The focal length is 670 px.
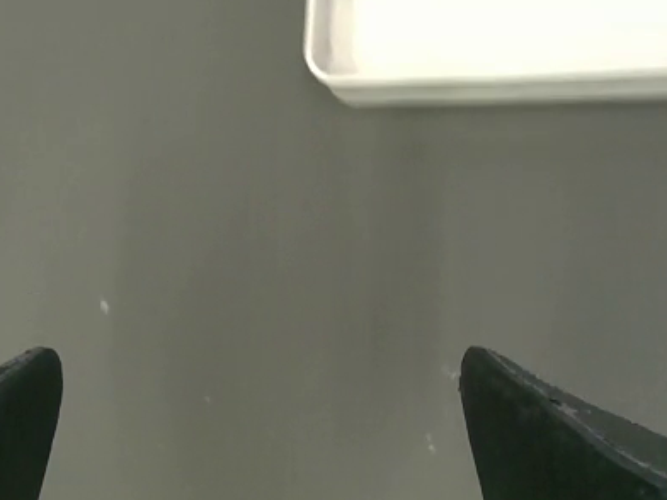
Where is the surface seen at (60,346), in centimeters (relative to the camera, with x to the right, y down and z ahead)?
(-14.8, 5.2, 34.8)

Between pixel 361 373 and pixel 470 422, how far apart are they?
0.174 m

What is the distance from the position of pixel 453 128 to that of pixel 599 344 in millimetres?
120

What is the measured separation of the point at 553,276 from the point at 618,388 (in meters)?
0.056

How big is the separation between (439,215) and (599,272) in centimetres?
7.5

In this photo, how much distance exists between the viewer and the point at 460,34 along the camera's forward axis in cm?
31.5

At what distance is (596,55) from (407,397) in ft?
0.568

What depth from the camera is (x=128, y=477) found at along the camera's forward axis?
32.9 centimetres

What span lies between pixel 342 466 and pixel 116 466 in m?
0.118

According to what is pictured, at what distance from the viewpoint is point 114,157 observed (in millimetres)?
361

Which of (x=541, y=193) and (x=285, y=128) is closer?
(x=541, y=193)

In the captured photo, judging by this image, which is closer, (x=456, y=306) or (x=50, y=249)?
(x=456, y=306)

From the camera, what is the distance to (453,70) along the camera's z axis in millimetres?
310

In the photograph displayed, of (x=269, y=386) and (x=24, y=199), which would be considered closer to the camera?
(x=269, y=386)

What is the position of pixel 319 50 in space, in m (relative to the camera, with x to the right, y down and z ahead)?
(-0.007, -0.091, 0.306)

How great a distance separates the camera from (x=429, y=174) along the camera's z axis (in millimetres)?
329

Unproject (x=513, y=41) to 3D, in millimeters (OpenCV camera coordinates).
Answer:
(80, -94, 310)

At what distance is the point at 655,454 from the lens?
0.092m

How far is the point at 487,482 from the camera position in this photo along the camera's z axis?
0.439 ft

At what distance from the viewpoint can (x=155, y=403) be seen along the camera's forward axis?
33.3 centimetres

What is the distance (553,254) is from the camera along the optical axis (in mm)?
312
